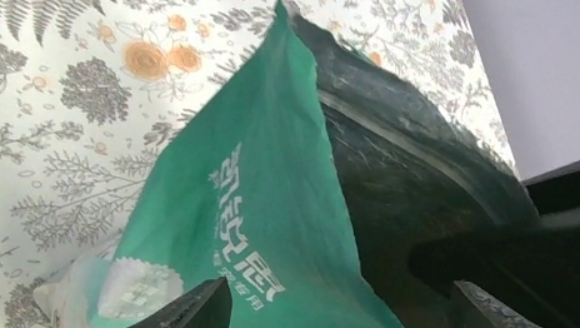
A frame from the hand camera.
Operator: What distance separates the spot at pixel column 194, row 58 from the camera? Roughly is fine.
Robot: 0.57 metres.
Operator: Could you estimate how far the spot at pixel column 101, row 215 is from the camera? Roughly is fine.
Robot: 0.48 metres.
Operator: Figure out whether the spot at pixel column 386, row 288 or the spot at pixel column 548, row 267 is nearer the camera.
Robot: The spot at pixel column 548, row 267.
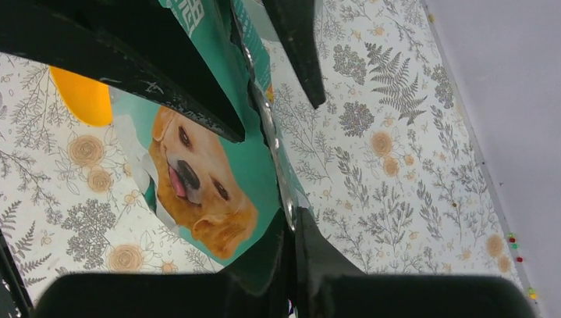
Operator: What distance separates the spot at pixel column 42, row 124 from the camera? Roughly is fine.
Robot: 0.43 metres.
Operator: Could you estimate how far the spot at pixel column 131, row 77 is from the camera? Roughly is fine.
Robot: 0.10 metres.
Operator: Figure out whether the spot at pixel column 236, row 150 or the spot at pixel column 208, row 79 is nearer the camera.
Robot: The spot at pixel column 208, row 79.
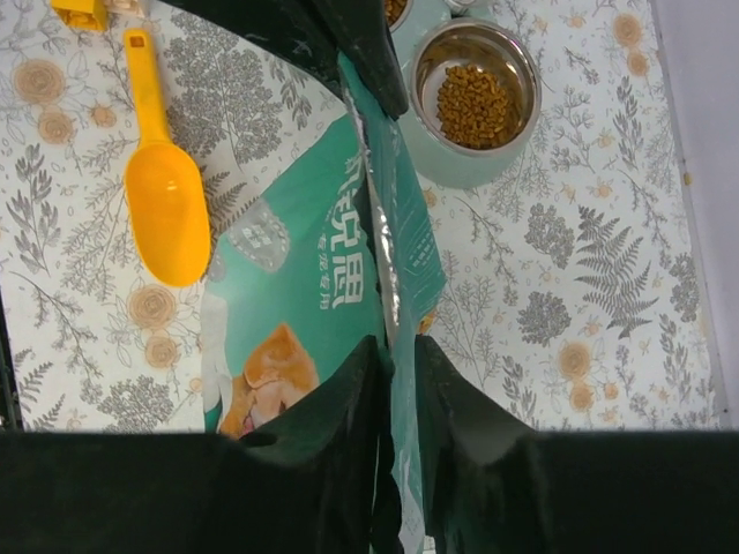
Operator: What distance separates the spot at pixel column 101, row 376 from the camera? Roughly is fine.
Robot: 0.45 metres.
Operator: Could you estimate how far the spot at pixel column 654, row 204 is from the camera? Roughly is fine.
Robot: 0.56 metres.
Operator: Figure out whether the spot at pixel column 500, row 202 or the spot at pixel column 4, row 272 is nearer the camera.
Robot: The spot at pixel column 4, row 272.
